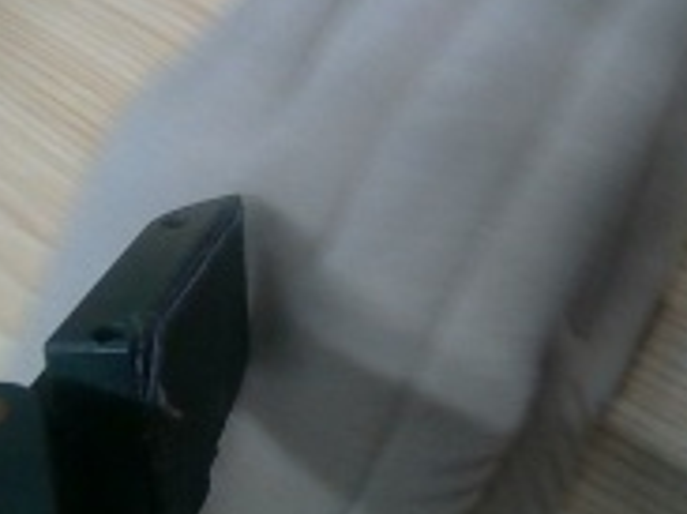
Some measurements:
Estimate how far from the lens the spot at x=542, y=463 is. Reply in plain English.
The camera is 3.7 inches from the spot at x=542, y=463.
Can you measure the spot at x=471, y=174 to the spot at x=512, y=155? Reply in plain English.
Roughly 0.2 inches in a straight line.
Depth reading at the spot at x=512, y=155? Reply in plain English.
About 3.8 inches.
